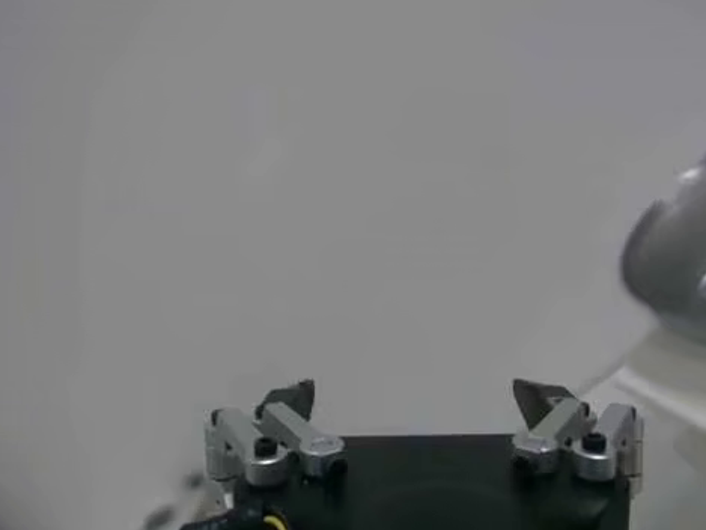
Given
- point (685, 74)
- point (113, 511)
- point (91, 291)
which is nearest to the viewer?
point (685, 74)

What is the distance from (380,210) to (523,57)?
235mm

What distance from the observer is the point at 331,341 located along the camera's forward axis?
2.023ft

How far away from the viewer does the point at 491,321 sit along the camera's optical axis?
601 mm

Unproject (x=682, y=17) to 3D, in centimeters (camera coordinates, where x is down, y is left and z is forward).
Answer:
(-27.8, -37.0, 52.8)

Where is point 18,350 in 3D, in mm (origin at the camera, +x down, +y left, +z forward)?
(106, 416, 642)

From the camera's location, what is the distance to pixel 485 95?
55.6cm

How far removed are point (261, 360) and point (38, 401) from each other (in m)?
0.293

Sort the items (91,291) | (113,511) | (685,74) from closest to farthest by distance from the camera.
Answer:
(685,74) → (91,291) → (113,511)

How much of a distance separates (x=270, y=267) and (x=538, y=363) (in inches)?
13.94

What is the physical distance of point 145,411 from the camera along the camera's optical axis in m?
0.647

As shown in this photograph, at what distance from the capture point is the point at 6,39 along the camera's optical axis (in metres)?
0.578

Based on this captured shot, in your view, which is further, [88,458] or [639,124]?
[88,458]

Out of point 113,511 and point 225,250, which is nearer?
point 225,250

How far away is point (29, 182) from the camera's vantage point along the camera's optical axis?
1.982 feet

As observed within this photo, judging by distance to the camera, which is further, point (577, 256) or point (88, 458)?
point (88, 458)

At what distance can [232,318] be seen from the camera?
61.9cm

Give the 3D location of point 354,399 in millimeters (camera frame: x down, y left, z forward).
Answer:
(171, -3, 629)

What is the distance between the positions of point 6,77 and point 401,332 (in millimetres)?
536

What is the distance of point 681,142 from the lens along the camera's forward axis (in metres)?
0.552

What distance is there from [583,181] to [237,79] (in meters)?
0.418

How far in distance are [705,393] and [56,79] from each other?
2.210 ft

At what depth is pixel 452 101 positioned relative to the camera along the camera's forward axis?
22.04 inches
